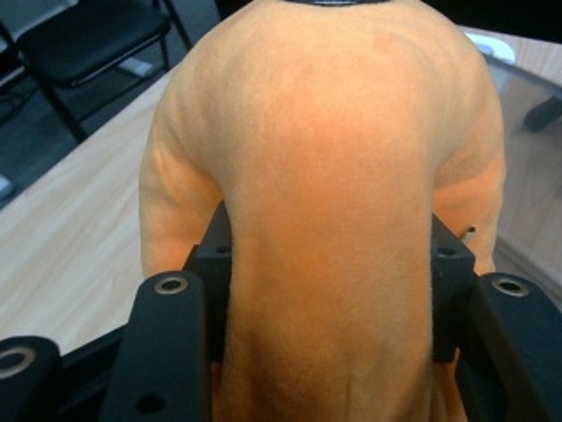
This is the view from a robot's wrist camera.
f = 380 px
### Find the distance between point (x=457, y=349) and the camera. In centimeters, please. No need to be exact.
8 cm

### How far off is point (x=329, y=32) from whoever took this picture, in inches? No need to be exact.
3 in

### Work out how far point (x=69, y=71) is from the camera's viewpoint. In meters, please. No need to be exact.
1.02 m

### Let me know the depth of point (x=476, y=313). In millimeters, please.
70 mm

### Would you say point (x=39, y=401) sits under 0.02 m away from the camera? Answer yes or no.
No

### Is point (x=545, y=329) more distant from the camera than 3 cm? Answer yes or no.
Yes

